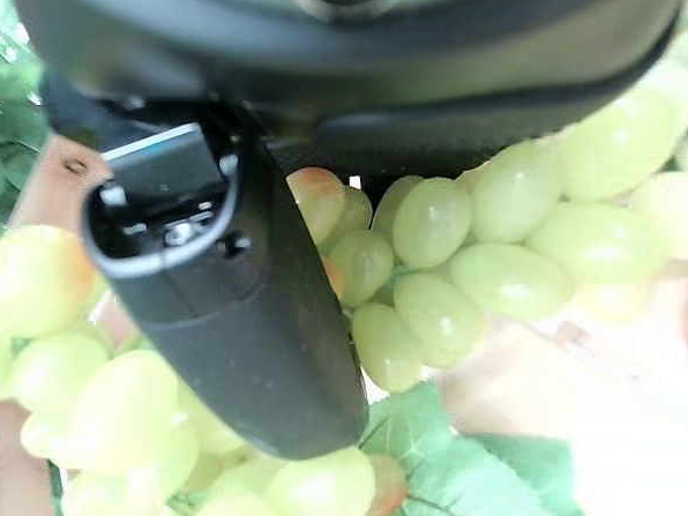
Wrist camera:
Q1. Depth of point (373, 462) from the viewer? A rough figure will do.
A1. roughly 110 mm

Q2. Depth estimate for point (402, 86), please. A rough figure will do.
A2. roughly 48 mm

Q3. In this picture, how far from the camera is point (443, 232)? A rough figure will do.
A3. roughly 86 mm

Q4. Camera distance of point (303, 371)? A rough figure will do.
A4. roughly 63 mm

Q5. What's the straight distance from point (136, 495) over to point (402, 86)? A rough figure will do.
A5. roughly 102 mm

